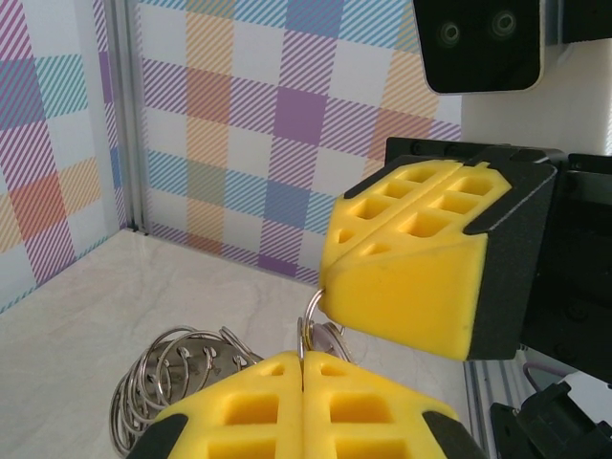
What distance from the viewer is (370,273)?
9.1cm

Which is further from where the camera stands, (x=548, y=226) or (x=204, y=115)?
(x=204, y=115)

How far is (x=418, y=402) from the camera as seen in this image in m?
0.067

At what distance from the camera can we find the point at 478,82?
0.126 meters

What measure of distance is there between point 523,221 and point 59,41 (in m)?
0.692

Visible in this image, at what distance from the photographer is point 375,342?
0.628 meters

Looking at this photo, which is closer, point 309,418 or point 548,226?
point 309,418

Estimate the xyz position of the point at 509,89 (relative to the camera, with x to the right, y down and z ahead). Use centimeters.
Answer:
(6.7, -4.6, 12.0)

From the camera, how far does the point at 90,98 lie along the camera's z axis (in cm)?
65.0

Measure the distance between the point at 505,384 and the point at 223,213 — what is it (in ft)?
1.973

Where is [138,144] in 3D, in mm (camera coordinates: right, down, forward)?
(-330, -174, 758)

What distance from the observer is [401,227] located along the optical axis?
100 millimetres

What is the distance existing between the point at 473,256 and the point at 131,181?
81.4cm

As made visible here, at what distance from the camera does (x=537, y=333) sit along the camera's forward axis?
12.8 centimetres

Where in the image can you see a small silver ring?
(314,320)

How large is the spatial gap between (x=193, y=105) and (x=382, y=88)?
34.8 centimetres

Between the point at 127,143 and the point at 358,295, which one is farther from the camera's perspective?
the point at 127,143

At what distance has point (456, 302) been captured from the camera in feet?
0.294
